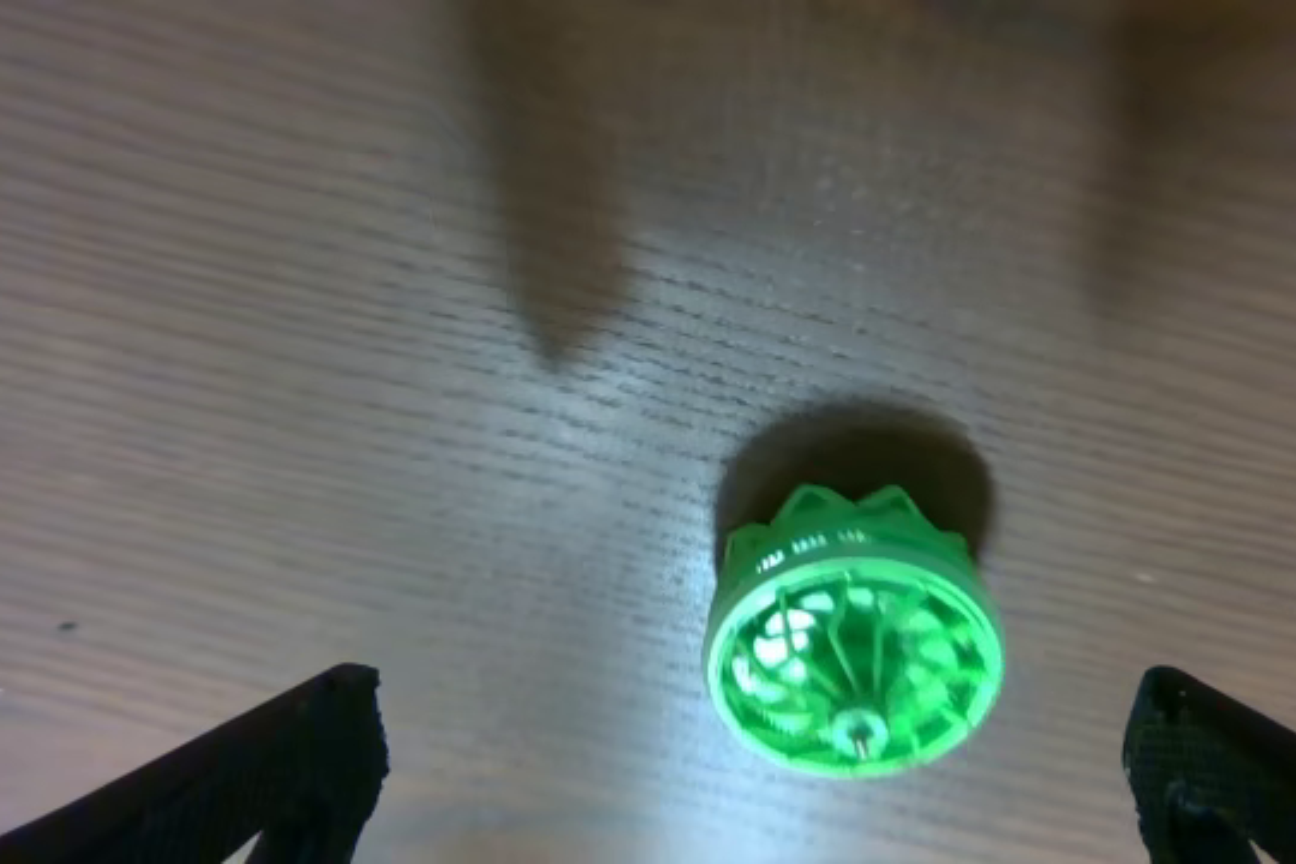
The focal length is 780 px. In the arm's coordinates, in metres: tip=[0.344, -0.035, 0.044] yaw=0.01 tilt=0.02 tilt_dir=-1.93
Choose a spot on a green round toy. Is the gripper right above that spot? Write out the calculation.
Green round toy: at (850, 634)
Spot straight below the gripper: (739, 479)
Error right in the image ≈ 0.018 m
Error up in the image ≈ -0.013 m
Image right, in the arm's axes = (cos(yaw), sin(yaw)) = (cos(0.01), sin(0.01)) = (1.000, 0.010)
Image up, in the arm's axes = (-sin(yaw), cos(yaw)) = (-0.010, 1.000)
Move = error right × image right + error up × image up = 0.018 × (1.000, 0.010) + (-0.013) × (-0.010, 1.000) = (0.018, -0.013) m
New position = tip + move = (0.344, -0.035) + (0.018, -0.013) = (0.362, -0.048) m
Length of the move = √(0.018² + (-0.013)²) = 0.022 m
Lined up (within 0.02 m)? 0.022 ≥ 0.02, so no
